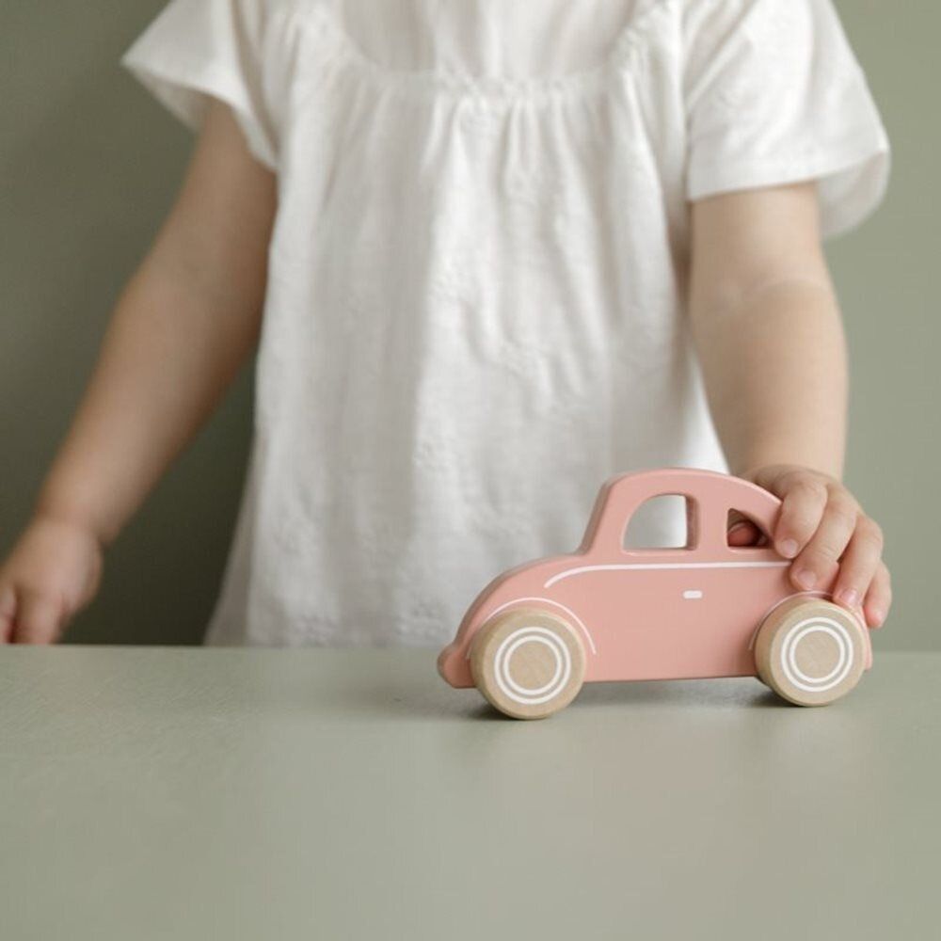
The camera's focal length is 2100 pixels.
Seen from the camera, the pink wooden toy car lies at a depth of 74.3cm.
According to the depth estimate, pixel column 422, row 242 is 107.6cm from the camera.
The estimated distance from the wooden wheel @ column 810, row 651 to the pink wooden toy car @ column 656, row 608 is 5.6cm.
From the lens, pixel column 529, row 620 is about 72.0cm away.
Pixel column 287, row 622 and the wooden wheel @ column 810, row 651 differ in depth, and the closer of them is the wooden wheel @ column 810, row 651.
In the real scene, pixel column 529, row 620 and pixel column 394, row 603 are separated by 35.2cm, point to point.
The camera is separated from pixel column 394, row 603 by 106.7cm.
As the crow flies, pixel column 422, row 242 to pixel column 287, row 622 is 20.8cm.
